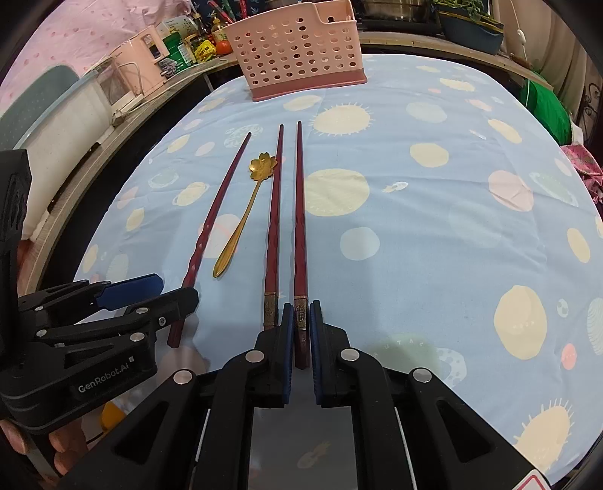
Can you tell how far the point at column 349, row 190 is from the camera?
(A) 11.3 centimetres
(B) 16.4 centimetres
B
From the camera, how far is the point at column 208, row 179?
(A) 36.4 centimetres
(B) 21.9 centimetres
B
From the camera, how far is the point at column 459, row 249?
(A) 12.0 centimetres
(B) 18.5 centimetres
A
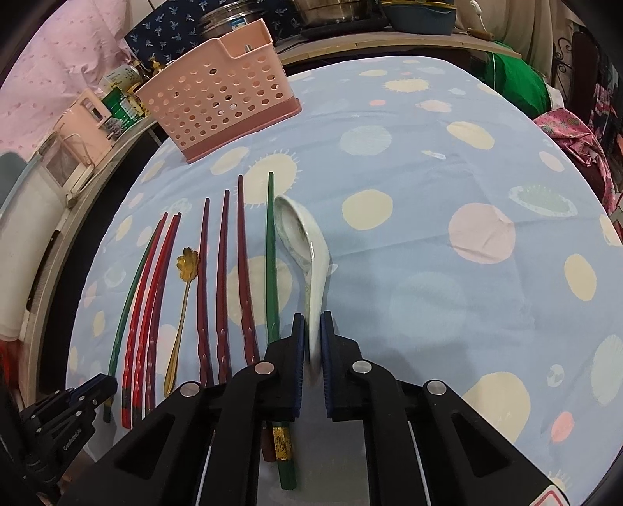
Can you tell how far the point at column 136, row 216 is from the camera?
(A) 50.2 centimetres
(B) 28.2 centimetres
(C) 15.8 centimetres
B
From the camera, how far is the point at column 395, row 350?
(A) 6.3 centimetres
(B) 10.9 centimetres
B
From the camera, how far is the point at column 281, row 263?
(A) 15.7 centimetres
(B) 25.8 centimetres
(C) 9.5 centimetres
A
